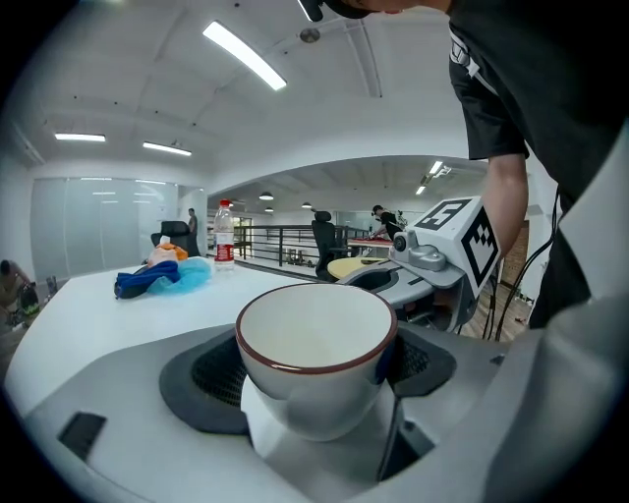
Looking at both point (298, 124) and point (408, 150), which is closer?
point (408, 150)

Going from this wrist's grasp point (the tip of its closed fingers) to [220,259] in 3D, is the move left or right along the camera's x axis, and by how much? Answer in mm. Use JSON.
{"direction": "left", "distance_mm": 300}

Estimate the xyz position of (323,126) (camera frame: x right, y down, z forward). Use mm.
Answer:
(148, -2378, 2335)

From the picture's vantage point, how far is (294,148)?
2675 millimetres

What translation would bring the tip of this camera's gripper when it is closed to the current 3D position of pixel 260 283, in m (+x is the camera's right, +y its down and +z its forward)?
(-0.152, 0.032, 0.261)

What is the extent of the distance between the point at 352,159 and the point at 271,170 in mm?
1767

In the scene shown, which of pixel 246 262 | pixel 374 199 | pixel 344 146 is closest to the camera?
pixel 344 146

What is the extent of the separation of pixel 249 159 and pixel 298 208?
246.4 centimetres

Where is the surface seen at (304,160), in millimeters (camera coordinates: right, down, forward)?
(-231, -1760, 2623)

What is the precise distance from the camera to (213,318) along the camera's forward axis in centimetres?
20.1

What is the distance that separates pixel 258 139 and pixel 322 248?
3383 mm

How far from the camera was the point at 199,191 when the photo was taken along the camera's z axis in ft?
13.078

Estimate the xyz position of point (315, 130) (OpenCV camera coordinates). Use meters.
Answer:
(-0.002, -2.347, 2.414)

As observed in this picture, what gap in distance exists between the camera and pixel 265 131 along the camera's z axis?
2.890m

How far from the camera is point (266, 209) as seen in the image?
16.934ft

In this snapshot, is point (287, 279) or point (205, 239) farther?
point (205, 239)

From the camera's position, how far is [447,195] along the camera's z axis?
3.842 metres

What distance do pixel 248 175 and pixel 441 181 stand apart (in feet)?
18.768

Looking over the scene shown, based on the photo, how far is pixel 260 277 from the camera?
414mm

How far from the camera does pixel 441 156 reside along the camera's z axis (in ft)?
5.394

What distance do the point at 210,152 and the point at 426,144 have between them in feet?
19.493

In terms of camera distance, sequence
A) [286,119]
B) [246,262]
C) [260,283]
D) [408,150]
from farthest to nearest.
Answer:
[246,262]
[286,119]
[408,150]
[260,283]

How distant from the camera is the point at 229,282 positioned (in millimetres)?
356

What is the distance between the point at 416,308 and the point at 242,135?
5021mm

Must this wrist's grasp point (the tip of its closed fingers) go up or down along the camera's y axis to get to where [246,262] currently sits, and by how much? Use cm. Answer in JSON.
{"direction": "down", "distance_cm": 25.0}

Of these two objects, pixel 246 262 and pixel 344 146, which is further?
pixel 246 262

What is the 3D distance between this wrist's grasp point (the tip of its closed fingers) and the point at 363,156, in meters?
2.726
